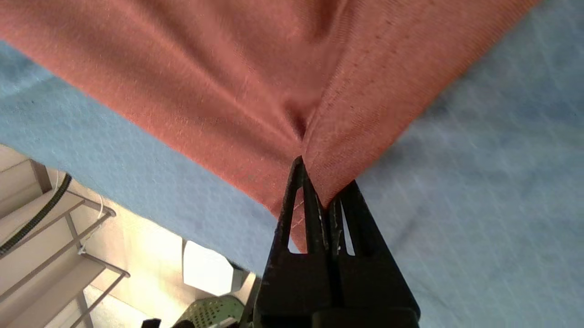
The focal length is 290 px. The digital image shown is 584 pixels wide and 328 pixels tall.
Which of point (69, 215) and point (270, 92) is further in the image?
point (69, 215)

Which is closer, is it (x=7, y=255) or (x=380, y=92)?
(x=380, y=92)

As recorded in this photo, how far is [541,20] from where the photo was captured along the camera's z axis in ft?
0.252

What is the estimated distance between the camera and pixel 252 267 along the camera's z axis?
19.1 centimetres

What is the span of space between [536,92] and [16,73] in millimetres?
229

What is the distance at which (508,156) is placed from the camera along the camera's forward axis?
0.321 feet

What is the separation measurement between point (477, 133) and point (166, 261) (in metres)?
1.526

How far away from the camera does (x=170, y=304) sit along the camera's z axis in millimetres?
1518

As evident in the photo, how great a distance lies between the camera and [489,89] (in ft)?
0.290

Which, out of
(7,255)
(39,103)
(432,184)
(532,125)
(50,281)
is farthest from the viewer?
(50,281)

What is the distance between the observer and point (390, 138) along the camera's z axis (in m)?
0.101

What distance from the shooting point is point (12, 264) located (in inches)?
47.47

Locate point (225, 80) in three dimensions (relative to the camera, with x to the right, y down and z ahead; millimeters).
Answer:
(-26, -32, 110)

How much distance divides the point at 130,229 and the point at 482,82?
61.12 inches

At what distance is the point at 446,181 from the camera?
0.360ft

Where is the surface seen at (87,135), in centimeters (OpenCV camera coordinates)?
(-11.7, -1.6, 16.4)

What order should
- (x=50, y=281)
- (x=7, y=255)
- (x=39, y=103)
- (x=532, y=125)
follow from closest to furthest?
(x=532, y=125) → (x=39, y=103) → (x=7, y=255) → (x=50, y=281)

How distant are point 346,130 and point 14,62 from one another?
0.171 meters

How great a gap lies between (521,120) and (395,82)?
41 mm

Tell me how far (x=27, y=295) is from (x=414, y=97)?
6.376 ft

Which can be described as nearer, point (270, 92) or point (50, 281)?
point (270, 92)

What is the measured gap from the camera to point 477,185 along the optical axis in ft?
0.349

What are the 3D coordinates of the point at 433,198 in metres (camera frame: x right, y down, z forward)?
(0.055, 0.014, 0.115)
